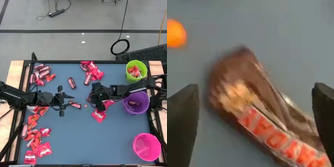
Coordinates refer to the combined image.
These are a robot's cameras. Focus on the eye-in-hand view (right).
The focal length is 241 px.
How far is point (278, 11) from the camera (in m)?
0.180
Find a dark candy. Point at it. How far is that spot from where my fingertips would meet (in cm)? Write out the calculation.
Where the fingertips would meet: at (255, 93), depth ~ 10.9 cm
Dark candy: at (264, 112), depth ~ 13.0 cm
Forward = object depth - fingertip depth = 13.0 - 10.9 = 2.1 cm
Right of the fingertips ~ 0.7 cm
Down from the fingertips ~ 1.4 cm
Distance = sqrt(forward**2 + right**2 + down**2) = sqrt(2.1**2 + 0.7**2 + 1.4**2) = 2.6 cm
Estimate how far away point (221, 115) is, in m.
0.133
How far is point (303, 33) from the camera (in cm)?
18.2
